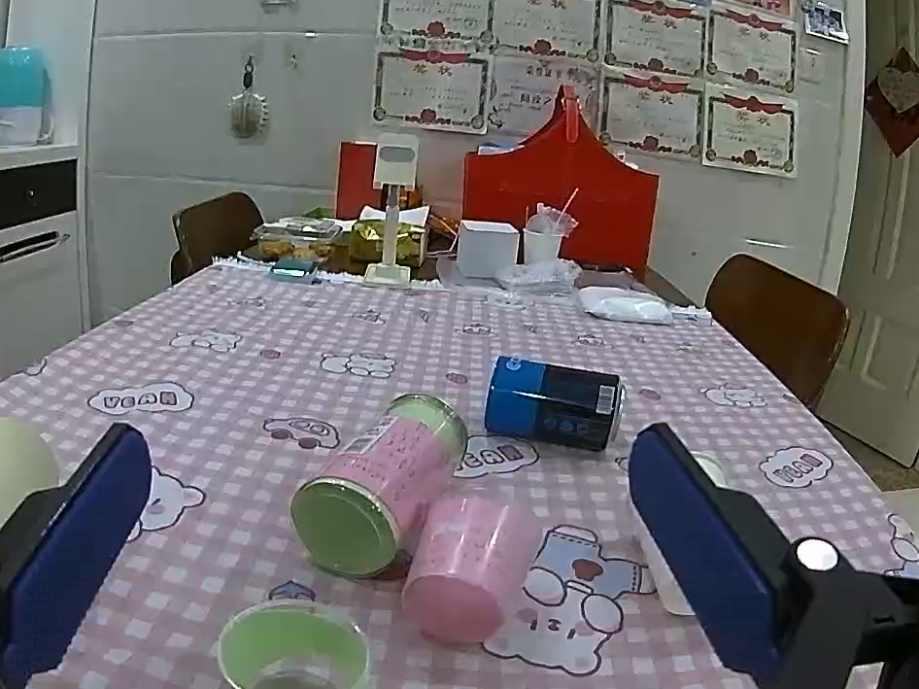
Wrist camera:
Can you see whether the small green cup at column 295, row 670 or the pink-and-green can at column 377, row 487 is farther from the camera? the pink-and-green can
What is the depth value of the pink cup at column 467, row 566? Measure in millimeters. 261 mm
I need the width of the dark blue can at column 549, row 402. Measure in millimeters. 65 mm
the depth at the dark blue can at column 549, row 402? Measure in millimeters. 464 mm
